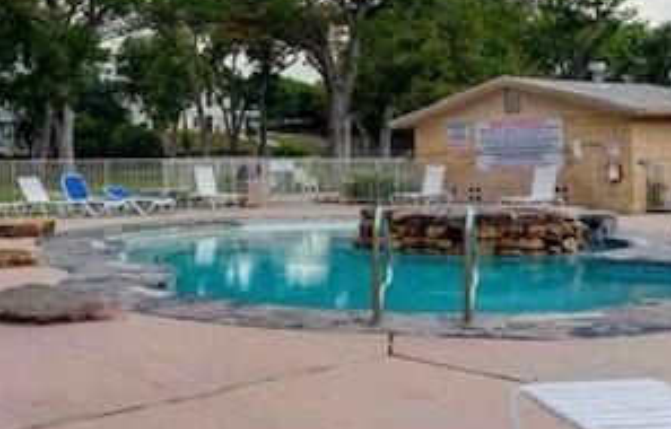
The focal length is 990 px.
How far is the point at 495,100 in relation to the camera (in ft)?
66.9

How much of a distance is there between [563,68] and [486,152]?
54.9 ft

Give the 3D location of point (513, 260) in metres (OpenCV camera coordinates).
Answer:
(2.21, 0.56, 12.71)

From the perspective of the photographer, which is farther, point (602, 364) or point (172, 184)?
point (172, 184)

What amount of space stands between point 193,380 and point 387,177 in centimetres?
1651

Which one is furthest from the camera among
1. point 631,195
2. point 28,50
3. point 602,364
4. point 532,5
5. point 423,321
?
point 532,5

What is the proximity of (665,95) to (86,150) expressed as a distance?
25.1 m

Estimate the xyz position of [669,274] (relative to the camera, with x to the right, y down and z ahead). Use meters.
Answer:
(3.47, 0.61, 10.81)

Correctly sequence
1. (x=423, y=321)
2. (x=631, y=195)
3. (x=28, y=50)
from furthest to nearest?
(x=28, y=50), (x=631, y=195), (x=423, y=321)

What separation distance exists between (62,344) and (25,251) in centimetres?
459

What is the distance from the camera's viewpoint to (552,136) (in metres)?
19.3

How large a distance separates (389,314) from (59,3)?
75.0 ft

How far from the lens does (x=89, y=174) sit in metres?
18.7

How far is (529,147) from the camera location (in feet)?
64.7

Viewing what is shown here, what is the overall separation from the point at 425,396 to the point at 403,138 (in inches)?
1447

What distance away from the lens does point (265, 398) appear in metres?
4.54

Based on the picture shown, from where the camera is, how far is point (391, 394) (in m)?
4.68

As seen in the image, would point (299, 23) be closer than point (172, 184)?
No

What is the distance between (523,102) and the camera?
1985cm

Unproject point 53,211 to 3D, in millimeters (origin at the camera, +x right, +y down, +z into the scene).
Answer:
(-4870, -53, 16823)

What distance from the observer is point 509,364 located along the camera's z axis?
213 inches

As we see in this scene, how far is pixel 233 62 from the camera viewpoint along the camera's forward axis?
36790 millimetres

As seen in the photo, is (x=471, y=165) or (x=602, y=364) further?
(x=471, y=165)
